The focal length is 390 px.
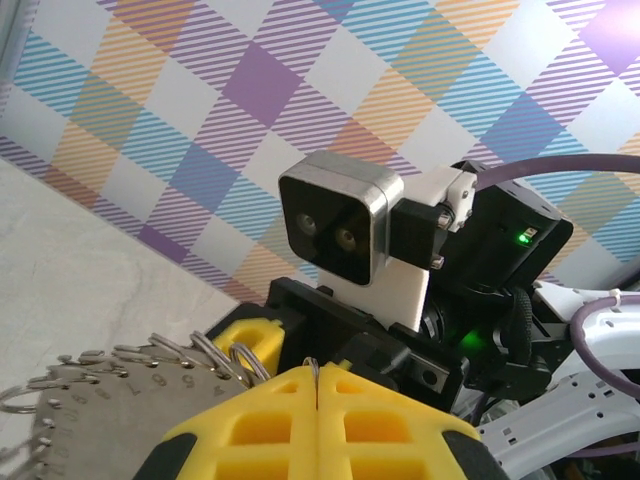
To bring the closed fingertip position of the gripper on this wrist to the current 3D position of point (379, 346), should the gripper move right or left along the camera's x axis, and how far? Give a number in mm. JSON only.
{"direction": "right", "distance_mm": 24}

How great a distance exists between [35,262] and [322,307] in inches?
18.09

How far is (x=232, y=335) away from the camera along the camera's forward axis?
0.15 metres

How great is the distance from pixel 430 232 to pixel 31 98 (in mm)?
700

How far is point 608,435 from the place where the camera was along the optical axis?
36.9 centimetres

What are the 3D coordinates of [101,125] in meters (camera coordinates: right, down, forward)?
(-0.334, -0.182, 0.611)

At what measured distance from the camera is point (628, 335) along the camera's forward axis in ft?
0.93

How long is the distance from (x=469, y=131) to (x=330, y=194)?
0.53 meters

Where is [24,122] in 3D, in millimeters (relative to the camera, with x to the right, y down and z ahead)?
(-458, -188, 614)

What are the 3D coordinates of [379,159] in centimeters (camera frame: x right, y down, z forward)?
(10.2, -12.8, 61.4)

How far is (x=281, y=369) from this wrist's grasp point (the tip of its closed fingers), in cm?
7.0

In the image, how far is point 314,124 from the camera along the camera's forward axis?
1.951ft

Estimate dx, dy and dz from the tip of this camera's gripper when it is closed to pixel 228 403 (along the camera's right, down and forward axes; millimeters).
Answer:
(-17, -5, -19)

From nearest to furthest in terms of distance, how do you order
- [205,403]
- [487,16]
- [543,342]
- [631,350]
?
[205,403], [543,342], [631,350], [487,16]

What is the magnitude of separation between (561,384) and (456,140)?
1.177 feet

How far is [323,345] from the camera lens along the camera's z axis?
6.63 inches

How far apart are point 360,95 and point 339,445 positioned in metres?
0.57

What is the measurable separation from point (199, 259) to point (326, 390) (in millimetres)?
664

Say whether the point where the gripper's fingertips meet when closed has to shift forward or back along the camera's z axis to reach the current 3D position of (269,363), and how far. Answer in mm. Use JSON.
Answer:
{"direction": "forward", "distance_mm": 54}

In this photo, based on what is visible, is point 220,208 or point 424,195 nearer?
point 424,195

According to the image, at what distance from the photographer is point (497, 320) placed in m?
0.23

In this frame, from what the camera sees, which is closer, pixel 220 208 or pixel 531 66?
pixel 531 66

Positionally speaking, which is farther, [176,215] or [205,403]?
[176,215]

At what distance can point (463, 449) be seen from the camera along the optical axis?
59 millimetres

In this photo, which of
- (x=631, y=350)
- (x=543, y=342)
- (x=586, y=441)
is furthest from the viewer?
(x=586, y=441)

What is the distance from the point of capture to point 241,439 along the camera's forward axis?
0.07m

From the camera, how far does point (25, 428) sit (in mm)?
343
